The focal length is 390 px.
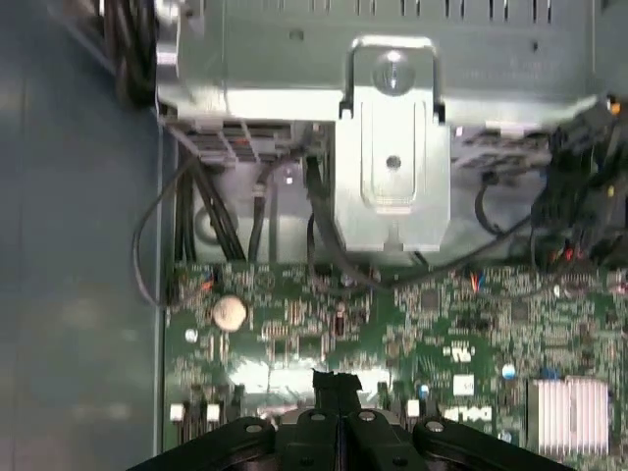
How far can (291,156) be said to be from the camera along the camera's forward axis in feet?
0.719

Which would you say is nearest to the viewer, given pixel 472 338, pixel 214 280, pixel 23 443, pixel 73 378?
pixel 23 443

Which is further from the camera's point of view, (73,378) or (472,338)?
(472,338)

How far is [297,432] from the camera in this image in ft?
0.323

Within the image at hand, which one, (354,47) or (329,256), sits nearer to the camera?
(354,47)

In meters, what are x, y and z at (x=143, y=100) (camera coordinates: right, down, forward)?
(-0.077, -0.064, 0.176)

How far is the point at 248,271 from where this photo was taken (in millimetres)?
240

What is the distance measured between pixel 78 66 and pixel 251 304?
15.0cm

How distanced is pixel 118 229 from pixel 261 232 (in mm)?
95

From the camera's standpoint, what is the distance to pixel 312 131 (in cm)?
17.6

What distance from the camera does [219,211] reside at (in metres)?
0.247

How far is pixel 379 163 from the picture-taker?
160mm

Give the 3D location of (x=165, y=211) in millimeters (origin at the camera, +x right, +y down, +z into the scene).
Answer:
(-91, -18, 240)

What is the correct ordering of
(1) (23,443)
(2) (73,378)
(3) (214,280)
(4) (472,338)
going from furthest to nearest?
(4) (472,338), (3) (214,280), (2) (73,378), (1) (23,443)

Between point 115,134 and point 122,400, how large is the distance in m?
0.125

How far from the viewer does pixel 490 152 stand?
0.210 metres

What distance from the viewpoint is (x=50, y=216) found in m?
0.131

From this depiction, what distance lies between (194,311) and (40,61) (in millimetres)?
152

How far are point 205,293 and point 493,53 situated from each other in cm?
19.5

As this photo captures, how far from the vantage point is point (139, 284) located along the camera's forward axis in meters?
0.196

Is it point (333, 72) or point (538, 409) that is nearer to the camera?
point (333, 72)

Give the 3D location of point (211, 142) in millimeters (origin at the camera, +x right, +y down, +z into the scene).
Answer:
(-52, -51, 200)

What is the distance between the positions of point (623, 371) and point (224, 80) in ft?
0.961
